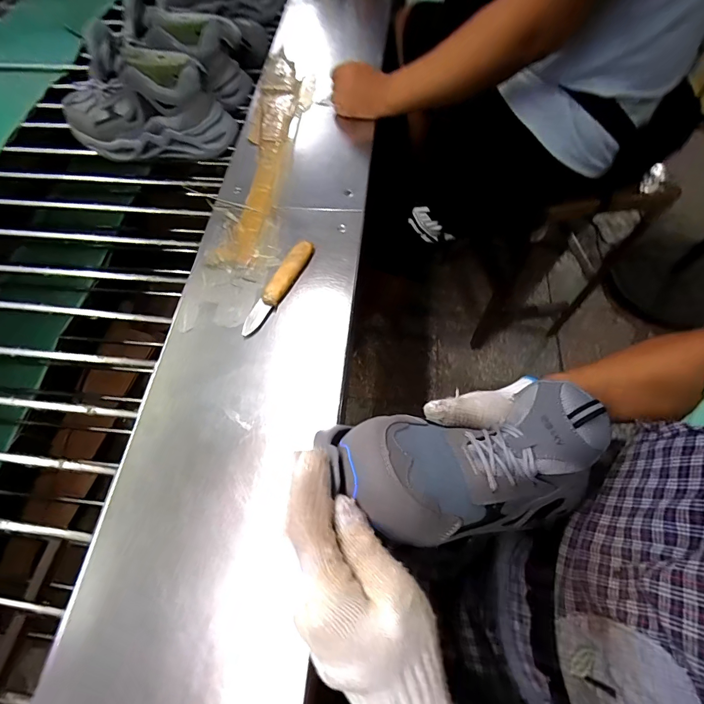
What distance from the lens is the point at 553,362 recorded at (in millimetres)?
1184

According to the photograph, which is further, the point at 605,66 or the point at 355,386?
the point at 355,386

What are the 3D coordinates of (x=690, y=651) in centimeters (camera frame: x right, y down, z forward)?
(17.3, 15.3, 18.9)

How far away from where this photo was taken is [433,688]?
0.210 metres

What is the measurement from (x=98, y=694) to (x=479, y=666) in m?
0.361

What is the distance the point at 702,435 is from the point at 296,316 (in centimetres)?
40.3

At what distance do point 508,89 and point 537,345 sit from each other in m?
0.815

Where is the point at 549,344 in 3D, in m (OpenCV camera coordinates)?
(0.629, -0.025, 1.181)

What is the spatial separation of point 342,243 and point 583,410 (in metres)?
0.383

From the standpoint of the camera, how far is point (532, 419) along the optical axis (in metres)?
0.290

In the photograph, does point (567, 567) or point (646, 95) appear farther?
point (646, 95)

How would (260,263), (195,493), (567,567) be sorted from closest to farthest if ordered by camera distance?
(567,567) → (195,493) → (260,263)

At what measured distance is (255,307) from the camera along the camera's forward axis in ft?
1.597

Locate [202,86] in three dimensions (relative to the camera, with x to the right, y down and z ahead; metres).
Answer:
(-0.245, -0.435, 0.606)

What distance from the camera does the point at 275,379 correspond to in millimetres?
449

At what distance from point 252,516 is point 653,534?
0.333 metres

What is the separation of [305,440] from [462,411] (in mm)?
175

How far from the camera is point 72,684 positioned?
32.7cm

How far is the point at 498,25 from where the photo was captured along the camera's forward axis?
470 mm

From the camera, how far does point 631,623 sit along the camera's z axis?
241 millimetres

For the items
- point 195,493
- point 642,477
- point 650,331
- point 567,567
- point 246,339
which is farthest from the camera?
point 650,331

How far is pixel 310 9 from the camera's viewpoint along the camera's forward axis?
0.870 meters

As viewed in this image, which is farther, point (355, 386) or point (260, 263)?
point (355, 386)
